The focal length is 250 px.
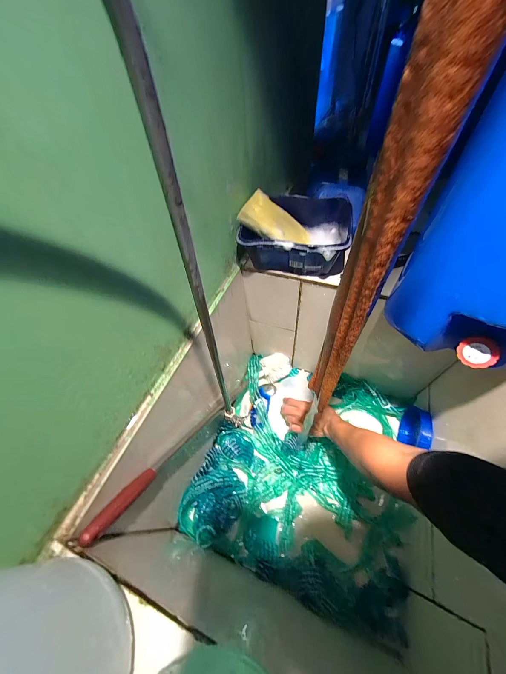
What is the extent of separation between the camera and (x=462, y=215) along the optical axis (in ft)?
0.764

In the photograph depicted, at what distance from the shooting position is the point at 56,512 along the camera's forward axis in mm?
265

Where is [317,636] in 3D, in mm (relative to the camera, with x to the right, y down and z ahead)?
(108, 503, 414)

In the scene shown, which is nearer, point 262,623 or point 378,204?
point 378,204

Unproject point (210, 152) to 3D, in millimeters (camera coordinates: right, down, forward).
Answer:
(-90, -392, 525)

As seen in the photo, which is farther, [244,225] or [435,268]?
[244,225]

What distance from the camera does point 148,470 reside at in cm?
36.1

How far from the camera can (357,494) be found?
560 millimetres

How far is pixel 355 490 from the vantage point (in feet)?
1.852

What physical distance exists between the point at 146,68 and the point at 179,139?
1.487ft

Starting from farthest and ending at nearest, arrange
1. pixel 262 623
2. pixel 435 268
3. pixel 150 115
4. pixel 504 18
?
pixel 262 623 > pixel 435 268 > pixel 150 115 > pixel 504 18

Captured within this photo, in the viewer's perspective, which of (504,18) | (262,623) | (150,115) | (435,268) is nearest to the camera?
(504,18)

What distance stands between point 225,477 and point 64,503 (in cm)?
34.0

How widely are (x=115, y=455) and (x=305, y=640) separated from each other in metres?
0.451

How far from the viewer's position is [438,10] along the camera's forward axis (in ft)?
0.304

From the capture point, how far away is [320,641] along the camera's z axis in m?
0.406

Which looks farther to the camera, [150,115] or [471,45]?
[150,115]

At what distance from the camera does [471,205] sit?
225mm

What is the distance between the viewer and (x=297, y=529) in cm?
53.4

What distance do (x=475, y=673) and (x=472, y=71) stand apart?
0.678 metres

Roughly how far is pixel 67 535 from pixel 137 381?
0.173 m

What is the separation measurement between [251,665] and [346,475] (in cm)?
46.5

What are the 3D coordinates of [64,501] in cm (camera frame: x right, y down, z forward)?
(-20.8, 18.1, 27.1)
